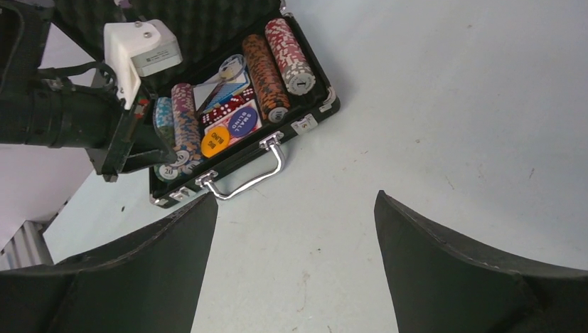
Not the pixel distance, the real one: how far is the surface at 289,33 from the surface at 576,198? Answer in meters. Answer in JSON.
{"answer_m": 0.379}

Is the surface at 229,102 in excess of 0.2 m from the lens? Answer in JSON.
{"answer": true}

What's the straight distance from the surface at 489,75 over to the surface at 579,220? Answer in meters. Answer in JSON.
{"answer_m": 0.165}

